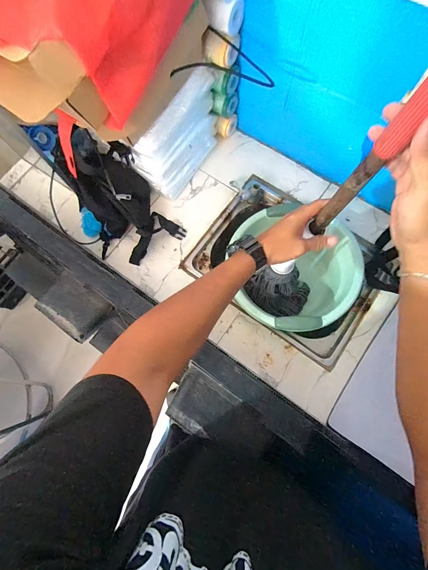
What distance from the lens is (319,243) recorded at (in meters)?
0.449

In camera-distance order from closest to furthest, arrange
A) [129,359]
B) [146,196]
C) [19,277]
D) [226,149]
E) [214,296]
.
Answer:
[129,359] < [214,296] < [146,196] < [226,149] < [19,277]

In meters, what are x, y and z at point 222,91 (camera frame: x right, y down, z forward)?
(0.022, -0.491, 0.687)

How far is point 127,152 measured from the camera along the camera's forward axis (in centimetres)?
65.7

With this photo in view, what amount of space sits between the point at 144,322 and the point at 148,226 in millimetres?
507

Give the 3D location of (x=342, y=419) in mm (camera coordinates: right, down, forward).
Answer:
(303, 317, 638)

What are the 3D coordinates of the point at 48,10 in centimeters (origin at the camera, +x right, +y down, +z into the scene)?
(-20.6, -34.2, 33.7)

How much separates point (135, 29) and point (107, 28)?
4.5 cm

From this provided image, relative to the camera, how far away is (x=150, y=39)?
42.9 cm

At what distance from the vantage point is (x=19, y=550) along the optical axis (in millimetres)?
187

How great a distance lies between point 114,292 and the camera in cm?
62.4

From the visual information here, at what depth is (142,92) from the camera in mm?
488

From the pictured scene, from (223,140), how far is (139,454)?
0.862m

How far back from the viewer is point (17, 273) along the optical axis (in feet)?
3.558

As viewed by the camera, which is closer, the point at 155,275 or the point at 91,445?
the point at 91,445

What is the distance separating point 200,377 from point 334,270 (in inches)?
19.05

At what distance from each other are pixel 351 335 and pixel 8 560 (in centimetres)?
73.1

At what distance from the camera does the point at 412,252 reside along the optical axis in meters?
0.290

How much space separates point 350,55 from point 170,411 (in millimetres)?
871

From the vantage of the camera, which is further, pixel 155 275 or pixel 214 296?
pixel 155 275

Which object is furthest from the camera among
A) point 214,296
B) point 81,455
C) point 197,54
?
point 197,54

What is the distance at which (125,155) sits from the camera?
2.157 ft

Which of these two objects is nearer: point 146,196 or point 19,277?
point 146,196
